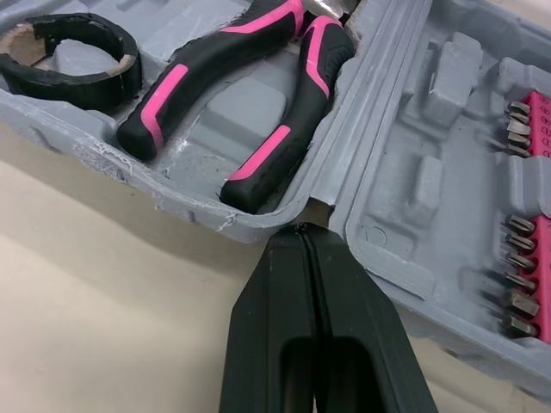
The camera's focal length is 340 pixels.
The scene depth at pixel (164, 193) is 8.8 cm.
The distance from the camera to pixel (191, 282) is 9.6 cm.
The extra depth of pixel (141, 250) over pixel (349, 305) is 3.6 cm.
The range from the camera to pixel (362, 204) is 9.8 cm.
In camera coordinates, pixel (361, 176) has a depth of 10.4 cm.
The 3D distance between pixel (349, 305) and pixel (141, 250) comes to 6.3 cm.
